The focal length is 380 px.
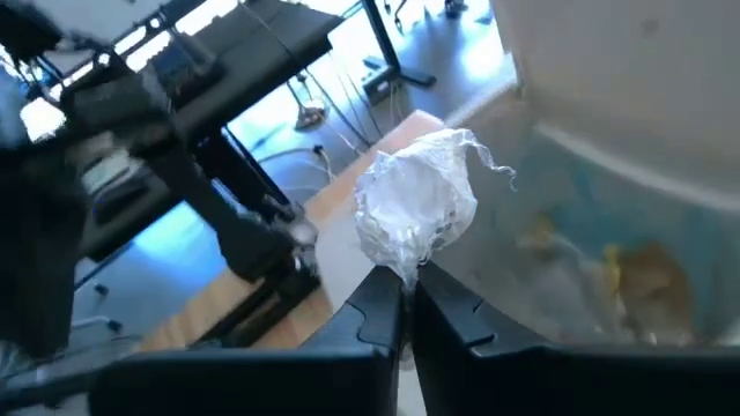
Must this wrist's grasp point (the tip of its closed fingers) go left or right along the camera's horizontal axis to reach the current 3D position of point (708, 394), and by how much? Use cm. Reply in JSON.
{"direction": "right", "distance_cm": 2.1}

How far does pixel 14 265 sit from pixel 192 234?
7.394ft

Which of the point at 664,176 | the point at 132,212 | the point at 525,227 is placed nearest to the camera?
the point at 664,176

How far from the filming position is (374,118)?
217.8 centimetres

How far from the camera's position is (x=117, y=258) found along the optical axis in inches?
92.94

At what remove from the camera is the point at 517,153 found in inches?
10.49

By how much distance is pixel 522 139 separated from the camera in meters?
0.261

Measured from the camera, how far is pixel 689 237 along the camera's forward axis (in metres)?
0.214

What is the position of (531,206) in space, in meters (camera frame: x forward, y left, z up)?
(0.303, -0.131, 0.001)

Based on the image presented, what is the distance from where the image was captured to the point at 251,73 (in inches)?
28.55

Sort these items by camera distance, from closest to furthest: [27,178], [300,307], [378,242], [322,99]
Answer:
[378,242] → [27,178] → [300,307] → [322,99]

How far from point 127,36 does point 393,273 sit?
2775 millimetres

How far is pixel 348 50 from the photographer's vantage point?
284.1cm

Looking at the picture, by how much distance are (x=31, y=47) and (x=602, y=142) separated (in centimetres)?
48.6

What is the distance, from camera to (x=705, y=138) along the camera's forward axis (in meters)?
0.166

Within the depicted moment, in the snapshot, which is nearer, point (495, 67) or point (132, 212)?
point (132, 212)

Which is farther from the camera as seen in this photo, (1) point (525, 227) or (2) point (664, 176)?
(1) point (525, 227)

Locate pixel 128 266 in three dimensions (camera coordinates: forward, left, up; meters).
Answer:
(2.255, 1.473, -0.355)

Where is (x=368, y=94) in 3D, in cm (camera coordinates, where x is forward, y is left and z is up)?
(228.8, 1.6, 69.8)

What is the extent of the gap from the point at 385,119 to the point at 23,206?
204.1 cm

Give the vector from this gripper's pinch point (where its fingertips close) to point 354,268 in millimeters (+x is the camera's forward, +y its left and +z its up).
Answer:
(85, 19, -13)

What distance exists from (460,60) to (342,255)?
2.271 meters

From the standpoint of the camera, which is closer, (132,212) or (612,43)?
(612,43)

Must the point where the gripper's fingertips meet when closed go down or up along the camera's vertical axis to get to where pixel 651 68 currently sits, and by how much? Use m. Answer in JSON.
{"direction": "up", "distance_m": 0.079}

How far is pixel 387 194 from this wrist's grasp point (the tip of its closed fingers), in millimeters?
24

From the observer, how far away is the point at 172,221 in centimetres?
240.7

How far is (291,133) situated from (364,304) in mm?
2480
